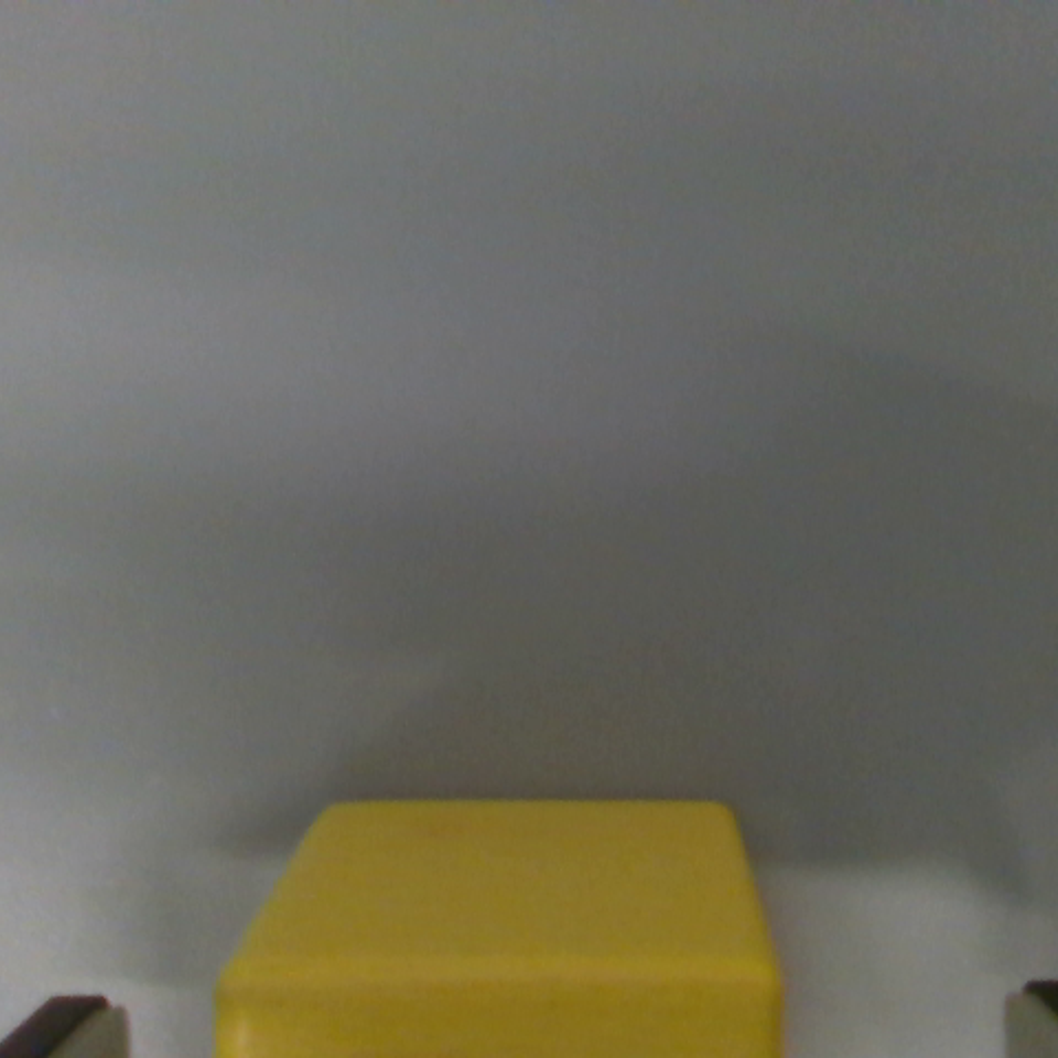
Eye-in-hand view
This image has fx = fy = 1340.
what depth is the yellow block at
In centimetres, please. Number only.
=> 11.5
